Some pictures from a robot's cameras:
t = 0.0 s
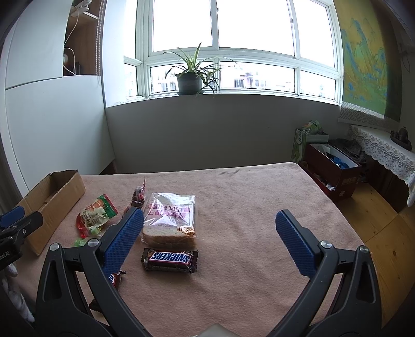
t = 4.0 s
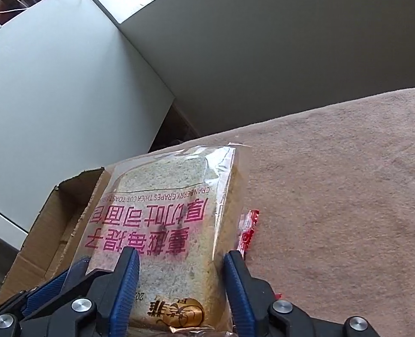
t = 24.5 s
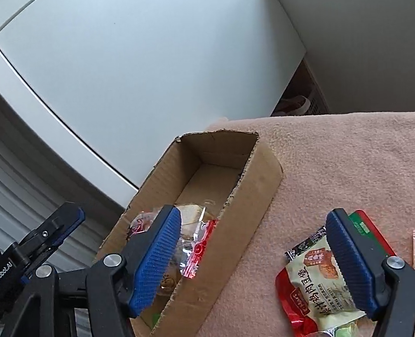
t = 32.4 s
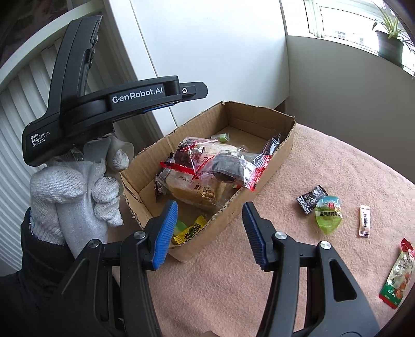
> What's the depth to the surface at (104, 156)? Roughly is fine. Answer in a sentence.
From the lens, the surface at (104, 156) is about 113 mm away.
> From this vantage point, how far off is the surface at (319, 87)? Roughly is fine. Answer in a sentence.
The surface at (319, 87) sits 520 mm from the camera.
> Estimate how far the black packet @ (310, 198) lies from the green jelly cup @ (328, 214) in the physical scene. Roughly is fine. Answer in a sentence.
distance from the green jelly cup @ (328, 214) to the black packet @ (310, 198) is roughly 37 mm
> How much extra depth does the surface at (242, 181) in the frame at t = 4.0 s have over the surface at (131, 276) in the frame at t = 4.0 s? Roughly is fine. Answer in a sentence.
From the viewpoint, the surface at (242, 181) in the frame at t = 4.0 s is farther than the surface at (131, 276) in the frame at t = 4.0 s by approximately 52 mm.
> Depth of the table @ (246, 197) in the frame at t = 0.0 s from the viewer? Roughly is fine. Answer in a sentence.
The table @ (246, 197) in the frame at t = 0.0 s is at a depth of 325 mm.
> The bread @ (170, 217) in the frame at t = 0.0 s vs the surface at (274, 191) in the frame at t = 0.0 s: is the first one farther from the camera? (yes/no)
no
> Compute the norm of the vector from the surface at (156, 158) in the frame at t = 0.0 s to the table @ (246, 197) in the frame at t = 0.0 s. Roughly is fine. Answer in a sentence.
As the crow flies, the surface at (156, 158) in the frame at t = 0.0 s to the table @ (246, 197) in the frame at t = 0.0 s is 685 mm.
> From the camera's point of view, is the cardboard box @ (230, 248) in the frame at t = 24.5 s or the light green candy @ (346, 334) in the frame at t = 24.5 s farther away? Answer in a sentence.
Between the light green candy @ (346, 334) in the frame at t = 24.5 s and the cardboard box @ (230, 248) in the frame at t = 24.5 s, the object deeper in the scene is the cardboard box.
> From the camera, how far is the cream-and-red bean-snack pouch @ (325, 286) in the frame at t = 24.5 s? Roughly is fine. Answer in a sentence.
The cream-and-red bean-snack pouch @ (325, 286) in the frame at t = 24.5 s appears at a camera distance of 156 mm.
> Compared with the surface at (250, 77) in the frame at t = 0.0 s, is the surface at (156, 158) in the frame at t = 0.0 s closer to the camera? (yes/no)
yes
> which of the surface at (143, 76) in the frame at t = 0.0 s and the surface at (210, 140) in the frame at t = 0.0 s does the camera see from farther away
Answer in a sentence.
Between the surface at (143, 76) in the frame at t = 0.0 s and the surface at (210, 140) in the frame at t = 0.0 s, the greater distance from the camera belongs to the surface at (143, 76) in the frame at t = 0.0 s.
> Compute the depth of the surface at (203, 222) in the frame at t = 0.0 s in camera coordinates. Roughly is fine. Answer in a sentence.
The surface at (203, 222) in the frame at t = 0.0 s sits 273 mm from the camera.
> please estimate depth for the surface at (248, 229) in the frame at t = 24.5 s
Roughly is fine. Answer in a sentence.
In camera coordinates, the surface at (248, 229) in the frame at t = 24.5 s has a depth of 246 mm.
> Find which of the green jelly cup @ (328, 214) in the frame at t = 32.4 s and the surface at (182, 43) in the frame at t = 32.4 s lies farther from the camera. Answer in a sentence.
Between the green jelly cup @ (328, 214) in the frame at t = 32.4 s and the surface at (182, 43) in the frame at t = 32.4 s, the greater distance from the camera belongs to the surface at (182, 43) in the frame at t = 32.4 s.
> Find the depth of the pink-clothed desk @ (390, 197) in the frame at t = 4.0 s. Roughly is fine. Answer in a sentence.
Looking through the camera, the pink-clothed desk @ (390, 197) in the frame at t = 4.0 s is about 180 mm away.
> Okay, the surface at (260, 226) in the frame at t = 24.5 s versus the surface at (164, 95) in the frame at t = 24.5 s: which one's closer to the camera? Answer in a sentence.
From the camera's viewpoint, the closer of the surface at (260, 226) in the frame at t = 24.5 s and the surface at (164, 95) in the frame at t = 24.5 s is the surface at (260, 226) in the frame at t = 24.5 s.
